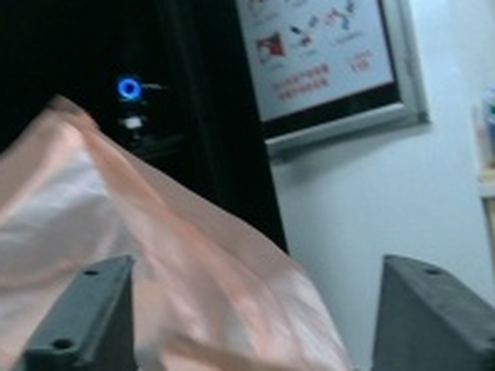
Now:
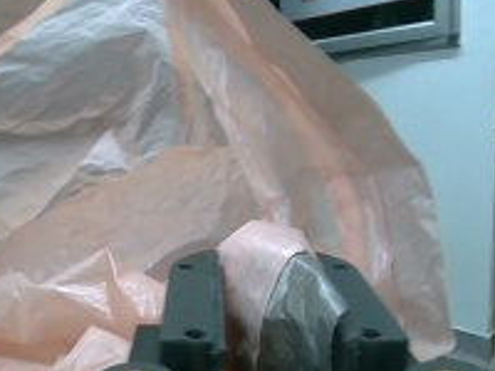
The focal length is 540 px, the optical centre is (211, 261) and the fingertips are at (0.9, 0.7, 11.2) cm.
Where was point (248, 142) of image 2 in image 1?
[172, 277]
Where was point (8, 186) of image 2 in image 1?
[4, 324]
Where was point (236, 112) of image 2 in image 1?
[161, 256]
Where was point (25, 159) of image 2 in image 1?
[16, 303]
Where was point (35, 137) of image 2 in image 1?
[22, 287]
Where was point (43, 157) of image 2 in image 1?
[29, 300]
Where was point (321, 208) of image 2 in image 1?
[234, 320]
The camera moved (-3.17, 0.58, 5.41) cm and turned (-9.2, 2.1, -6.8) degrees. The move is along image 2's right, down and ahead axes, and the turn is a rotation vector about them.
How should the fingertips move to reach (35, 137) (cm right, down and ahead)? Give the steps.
Same point in image 1: (22, 287)
Lens distortion: small
With the camera's turn undone = (22, 287) rotated by (9.2, -2.1, 6.8) degrees = (1, 176)
Parallax in y = 176 - 137 = 39 px
Pixels from centre = 176 - 261 = -85 px
Depth = (focal length * move down - pixels from centre * move ahead) / parallax = (540 * 0.58 - (-85) * 5.41) / 39 = (313.2 - (-459.85)) / 39 = 773.05 / 39 = 19.8 cm
Right of the camera = (x - centre x) * depth / focal length = (35 - 211) * 19.8 / 540 = -6.5 cm
Down from the camera = (y - centre y) * depth / focal length = (137 - 261) * 19.8 / 540 = -4.5 cm
From the fingertips = (right, down, depth) - fingertips = (-6.5, -4.5, 19.8) - (0.9, 0.7, 11.2) = (-7.4, -5.2, 8.6) cm
Between the fingers? no
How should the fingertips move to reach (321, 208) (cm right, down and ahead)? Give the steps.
Same point in image 1: (234, 320)
Lens distortion: small
With the camera's turn undone = (234, 320) rotated by (9.2, -2.1, 6.8) degrees = (212, 234)
Parallax in x = 212 - 321 = -109 px
Pixels from centre = 212 - 211 = 1 px
Depth = (focal length * move right - pixels from centre * move ahead) / parallax = (540 * (-3.17) - 1 * 5.41) / (-109) = (-1711.8 - 5.41) / (-109) = -1717.21 / (-109) = 15.8 cm
Right of the camera = (x - centre x) * depth / focal length = (321 - 211) * 15.8 / 540 = 3.2 cm
Down from the camera = (y - centre y) * depth / focal length = (208 - 261) * 15.8 / 540 = -1.6 cm
From the fingertips = (right, down, depth) - fingertips = (3.2, -1.6, 15.8) - (0.9, 0.7, 11.2) = (2.3, -2.3, 4.6) cm
Between the fingers? no
